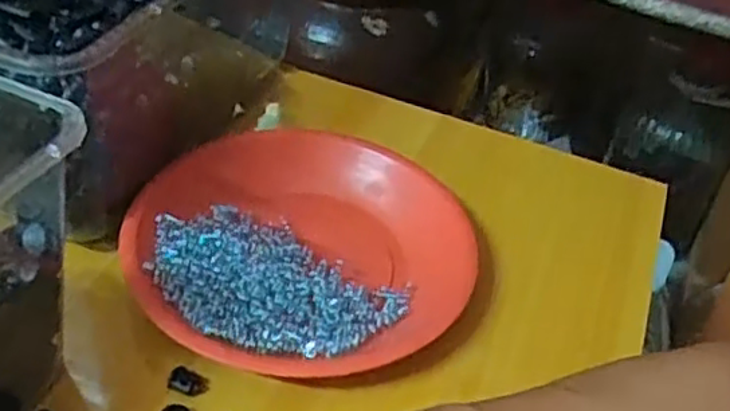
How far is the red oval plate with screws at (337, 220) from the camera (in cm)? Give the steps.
Edge pixels: (117, 253), (478, 253)
True span ≈ 20.9 cm
Span in pixels = 478 − 117 = 361 px
Focal length ≈ 780 px
Depth = focal length × true span / span in pixels = 780 × 20.9 / 361 = 45.2 cm
